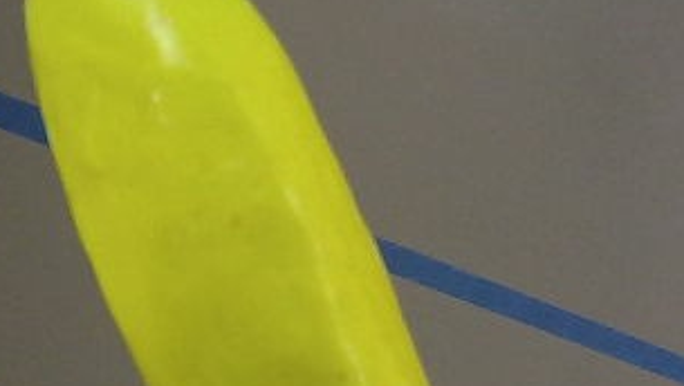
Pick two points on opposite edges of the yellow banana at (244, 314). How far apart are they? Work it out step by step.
Actual size ≈ 4.4 cm
Endpoints: (132, 353), (382, 267)
Size in the image = √((382 - 132)² + (353 - 267)²) = 264 px
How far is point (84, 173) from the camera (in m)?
0.166
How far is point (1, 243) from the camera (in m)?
0.311
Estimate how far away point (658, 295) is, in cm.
40.2
